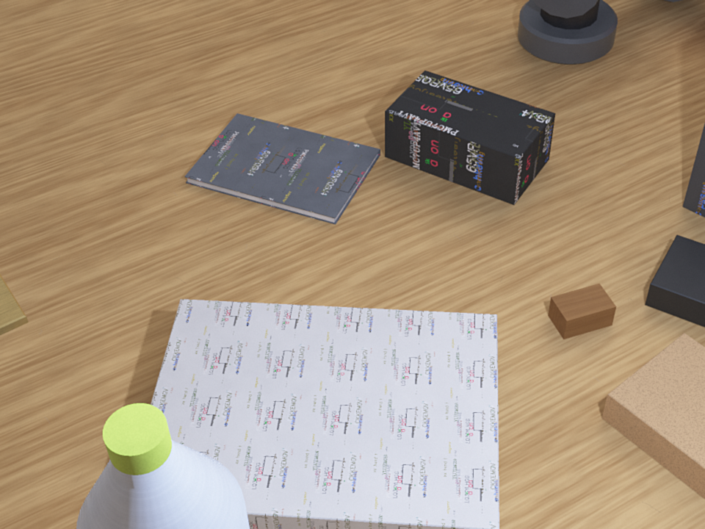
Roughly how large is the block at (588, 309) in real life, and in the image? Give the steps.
Real span: about 5.7 cm
Edge pixels: (551, 320), (613, 302)
Span in pixels = sqrt((613 - 551)^2 + (320 - 302)^2) = 65 px
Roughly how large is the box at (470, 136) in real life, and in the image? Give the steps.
Real span: about 17.5 cm
Edge pixels: (386, 109), (546, 162)
Span in pixels = sqrt((546 - 386)^2 + (162 - 109)^2) = 169 px
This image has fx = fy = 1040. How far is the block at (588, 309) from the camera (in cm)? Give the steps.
Depth = focal length * real span / span in pixels = 1040 * 5.7 / 65 = 91.2 cm
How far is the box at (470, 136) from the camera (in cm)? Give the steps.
Depth = focal length * real span / span in pixels = 1040 * 17.5 / 169 = 107.7 cm
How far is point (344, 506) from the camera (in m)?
0.749
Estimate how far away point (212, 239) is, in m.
1.029
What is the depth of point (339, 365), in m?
0.841
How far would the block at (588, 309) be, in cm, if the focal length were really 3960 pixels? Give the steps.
Depth = focal length * real span / span in pixels = 3960 * 5.7 / 65 = 347.3 cm
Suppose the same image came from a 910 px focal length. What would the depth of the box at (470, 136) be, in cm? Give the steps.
Depth = focal length * real span / span in pixels = 910 * 17.5 / 169 = 94.2 cm
